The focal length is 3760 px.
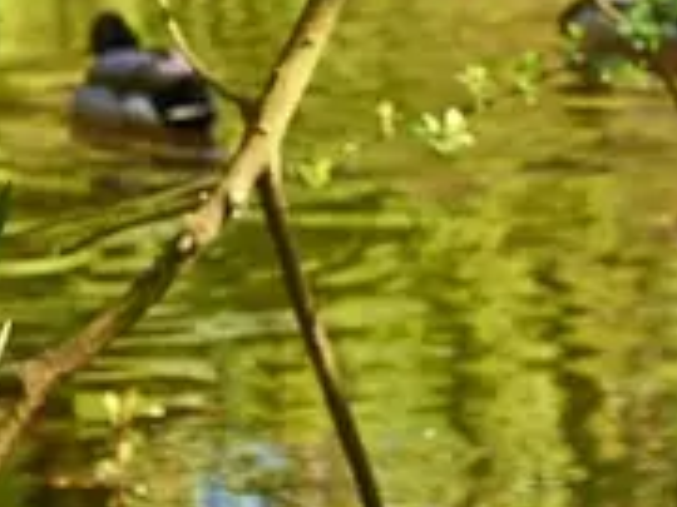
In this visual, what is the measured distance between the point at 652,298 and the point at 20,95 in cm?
351

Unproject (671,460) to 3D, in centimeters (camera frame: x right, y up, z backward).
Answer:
(63, -39, -711)

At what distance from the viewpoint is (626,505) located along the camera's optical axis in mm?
6795

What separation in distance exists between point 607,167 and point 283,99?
4417mm

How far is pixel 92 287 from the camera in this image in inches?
345

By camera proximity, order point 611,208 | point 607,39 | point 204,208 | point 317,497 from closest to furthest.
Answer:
point 204,208 < point 317,497 < point 611,208 < point 607,39

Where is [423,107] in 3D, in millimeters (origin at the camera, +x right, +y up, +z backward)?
(243, 422, -10853)

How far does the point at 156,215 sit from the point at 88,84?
531cm

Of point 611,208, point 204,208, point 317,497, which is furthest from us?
point 611,208

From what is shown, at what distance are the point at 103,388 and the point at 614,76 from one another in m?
1.77

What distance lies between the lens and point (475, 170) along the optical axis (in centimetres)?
1004

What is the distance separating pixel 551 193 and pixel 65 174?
1.43 metres

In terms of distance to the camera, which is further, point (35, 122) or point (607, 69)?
point (35, 122)

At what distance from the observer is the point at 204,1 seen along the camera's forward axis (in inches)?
520

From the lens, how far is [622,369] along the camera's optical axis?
786 cm

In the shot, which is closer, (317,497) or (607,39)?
(317,497)

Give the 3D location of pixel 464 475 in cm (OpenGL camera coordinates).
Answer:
(24, -42, -706)

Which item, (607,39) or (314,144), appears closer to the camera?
(314,144)

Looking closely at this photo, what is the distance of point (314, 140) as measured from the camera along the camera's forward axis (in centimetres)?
1040

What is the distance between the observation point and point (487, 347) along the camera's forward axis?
810 cm

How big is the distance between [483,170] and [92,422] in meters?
2.70

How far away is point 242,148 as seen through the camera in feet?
18.5

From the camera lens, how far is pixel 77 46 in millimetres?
12497
